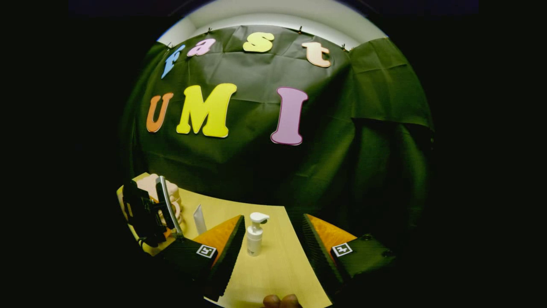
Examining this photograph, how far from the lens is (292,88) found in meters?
0.653

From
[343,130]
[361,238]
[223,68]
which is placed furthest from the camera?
[343,130]

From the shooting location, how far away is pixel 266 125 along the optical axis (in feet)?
2.240

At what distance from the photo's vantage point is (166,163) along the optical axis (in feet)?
2.337

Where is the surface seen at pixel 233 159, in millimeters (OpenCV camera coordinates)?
(-198, -46, 729)

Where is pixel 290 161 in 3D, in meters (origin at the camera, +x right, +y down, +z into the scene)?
(0.110, -0.038, 0.787)

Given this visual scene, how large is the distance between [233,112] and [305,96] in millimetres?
407

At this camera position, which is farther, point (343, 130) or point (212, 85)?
point (343, 130)

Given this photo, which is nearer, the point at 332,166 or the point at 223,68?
the point at 223,68

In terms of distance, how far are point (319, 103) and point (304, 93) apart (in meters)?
0.123

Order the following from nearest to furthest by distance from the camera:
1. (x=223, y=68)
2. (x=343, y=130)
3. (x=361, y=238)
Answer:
(x=361, y=238), (x=223, y=68), (x=343, y=130)

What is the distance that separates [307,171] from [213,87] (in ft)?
2.576

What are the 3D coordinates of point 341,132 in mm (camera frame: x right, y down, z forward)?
(468, -258, 822)

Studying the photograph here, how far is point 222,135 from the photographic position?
27.19 inches

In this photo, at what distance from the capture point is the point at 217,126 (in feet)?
2.212

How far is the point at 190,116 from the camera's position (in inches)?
25.94

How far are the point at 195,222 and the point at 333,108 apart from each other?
0.975 m

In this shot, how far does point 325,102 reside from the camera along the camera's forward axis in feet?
2.425

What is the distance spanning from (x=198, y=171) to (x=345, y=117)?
3.351 ft

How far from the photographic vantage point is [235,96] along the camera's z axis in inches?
25.10

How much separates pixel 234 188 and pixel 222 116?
0.459 m

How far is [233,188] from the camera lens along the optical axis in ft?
2.586
